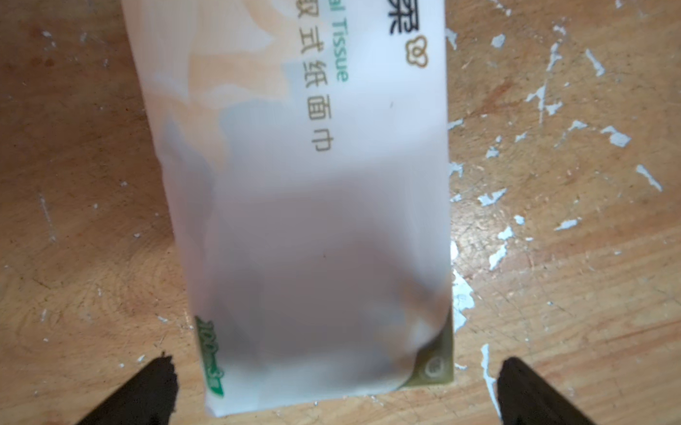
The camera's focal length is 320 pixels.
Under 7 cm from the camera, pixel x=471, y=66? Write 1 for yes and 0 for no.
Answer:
0
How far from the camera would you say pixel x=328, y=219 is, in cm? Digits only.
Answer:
9.5
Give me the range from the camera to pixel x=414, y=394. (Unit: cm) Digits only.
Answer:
18.1
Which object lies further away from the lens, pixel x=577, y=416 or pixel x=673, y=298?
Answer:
pixel x=673, y=298
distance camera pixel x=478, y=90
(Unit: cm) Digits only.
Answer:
14.5
